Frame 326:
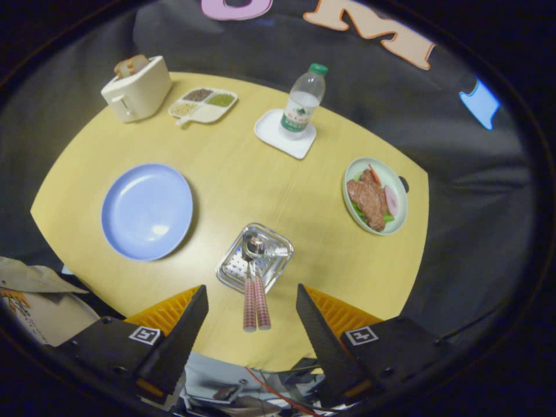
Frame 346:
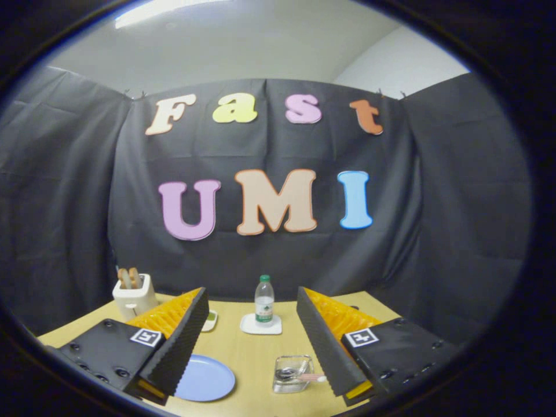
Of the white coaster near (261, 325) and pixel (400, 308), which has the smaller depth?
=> the white coaster near (261, 325)
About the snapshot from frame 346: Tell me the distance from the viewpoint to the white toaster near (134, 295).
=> approx. 387 millimeters
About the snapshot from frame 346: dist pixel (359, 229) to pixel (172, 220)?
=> approx. 859 millimeters
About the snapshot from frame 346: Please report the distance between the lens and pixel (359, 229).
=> approx. 818 millimeters
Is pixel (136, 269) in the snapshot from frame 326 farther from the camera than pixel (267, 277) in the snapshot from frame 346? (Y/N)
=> N
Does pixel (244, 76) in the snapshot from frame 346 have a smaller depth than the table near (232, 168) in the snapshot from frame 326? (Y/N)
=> N
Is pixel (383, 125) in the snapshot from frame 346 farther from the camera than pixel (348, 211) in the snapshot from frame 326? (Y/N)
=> Y
